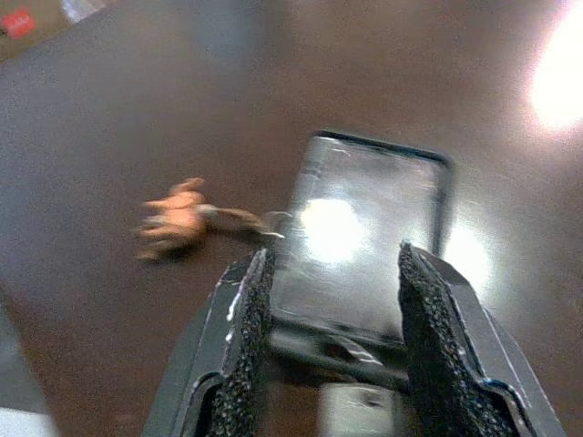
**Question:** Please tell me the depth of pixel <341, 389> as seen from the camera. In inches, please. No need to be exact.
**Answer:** 5

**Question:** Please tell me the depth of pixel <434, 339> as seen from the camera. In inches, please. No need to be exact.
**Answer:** 3

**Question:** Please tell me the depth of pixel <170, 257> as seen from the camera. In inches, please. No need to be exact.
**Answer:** 6

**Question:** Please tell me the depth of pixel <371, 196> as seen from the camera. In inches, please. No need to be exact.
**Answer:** 6

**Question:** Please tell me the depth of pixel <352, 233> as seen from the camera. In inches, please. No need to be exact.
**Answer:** 6

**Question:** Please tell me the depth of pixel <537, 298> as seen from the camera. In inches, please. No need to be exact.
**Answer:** 5

